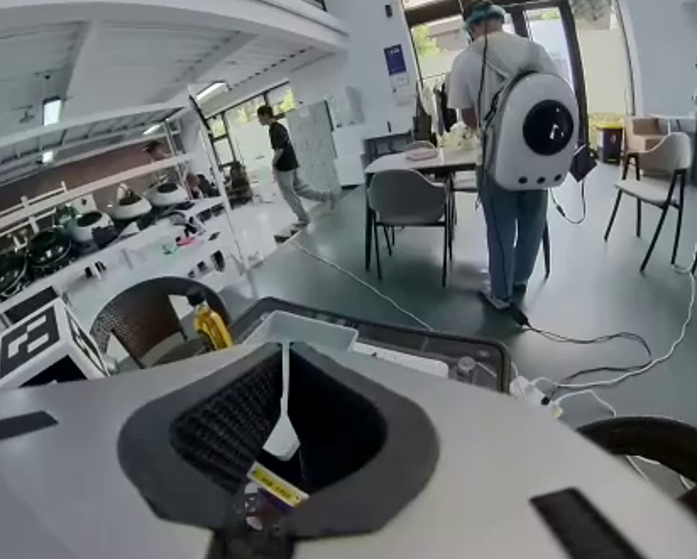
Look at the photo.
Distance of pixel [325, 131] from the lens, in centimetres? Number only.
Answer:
402
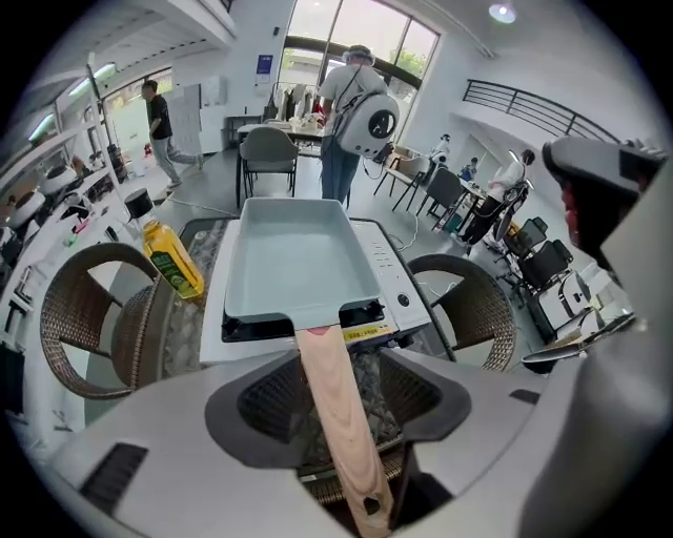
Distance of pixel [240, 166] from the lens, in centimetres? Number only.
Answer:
114
